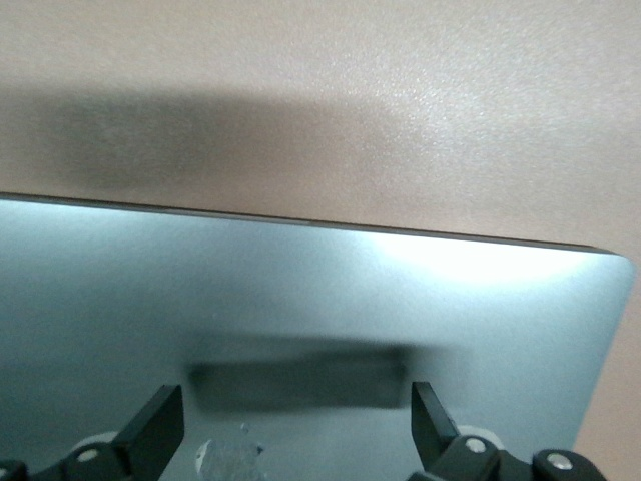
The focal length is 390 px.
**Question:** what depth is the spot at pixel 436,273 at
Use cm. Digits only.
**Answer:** 15

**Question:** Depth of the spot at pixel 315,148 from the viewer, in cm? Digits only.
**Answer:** 14

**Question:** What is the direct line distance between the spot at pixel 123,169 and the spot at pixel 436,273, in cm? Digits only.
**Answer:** 12

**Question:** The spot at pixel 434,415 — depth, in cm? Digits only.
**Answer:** 12

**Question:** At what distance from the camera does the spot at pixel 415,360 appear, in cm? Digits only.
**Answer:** 16

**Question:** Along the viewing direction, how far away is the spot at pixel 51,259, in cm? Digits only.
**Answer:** 14

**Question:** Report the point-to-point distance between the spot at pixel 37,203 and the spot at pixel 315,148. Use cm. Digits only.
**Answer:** 10

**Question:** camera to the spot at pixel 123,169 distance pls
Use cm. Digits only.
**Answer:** 14

